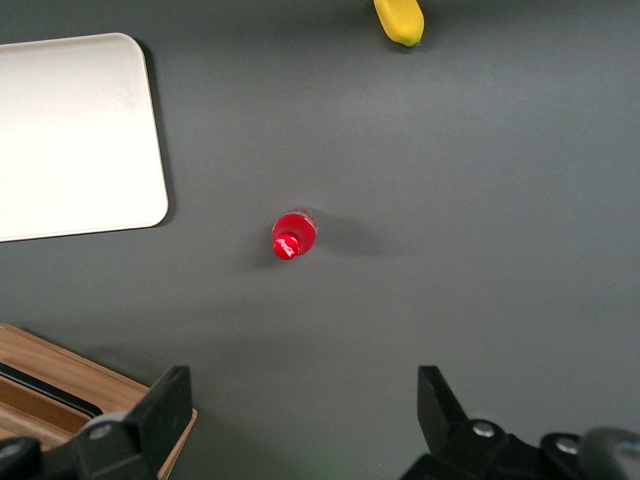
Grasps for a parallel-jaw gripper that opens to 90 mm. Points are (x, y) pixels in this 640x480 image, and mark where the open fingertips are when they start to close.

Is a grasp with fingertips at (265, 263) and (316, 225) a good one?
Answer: Yes

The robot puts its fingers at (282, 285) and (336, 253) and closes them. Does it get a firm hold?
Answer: No

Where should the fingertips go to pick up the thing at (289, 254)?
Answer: [[271, 225], [310, 248]]

